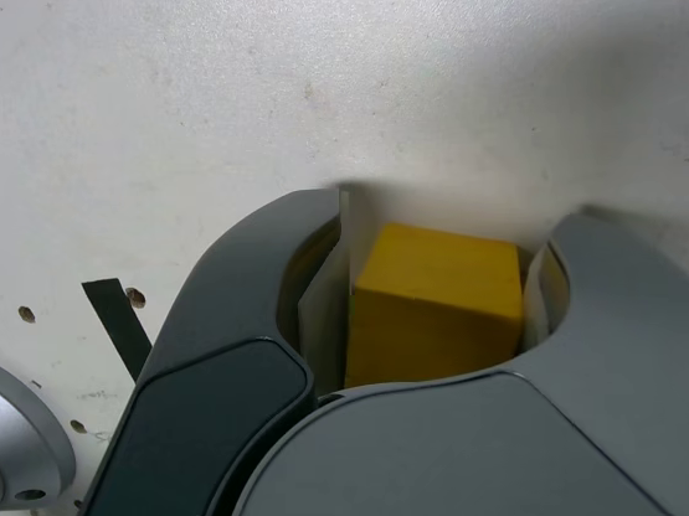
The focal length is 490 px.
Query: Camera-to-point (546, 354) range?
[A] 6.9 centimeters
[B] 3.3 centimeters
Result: [A] 6.9 centimeters
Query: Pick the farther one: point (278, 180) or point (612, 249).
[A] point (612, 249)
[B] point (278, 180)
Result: [B] point (278, 180)
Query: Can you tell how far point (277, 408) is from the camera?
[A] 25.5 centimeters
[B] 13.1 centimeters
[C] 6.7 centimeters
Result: [C] 6.7 centimeters
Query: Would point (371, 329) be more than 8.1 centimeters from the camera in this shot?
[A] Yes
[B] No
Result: [A] Yes
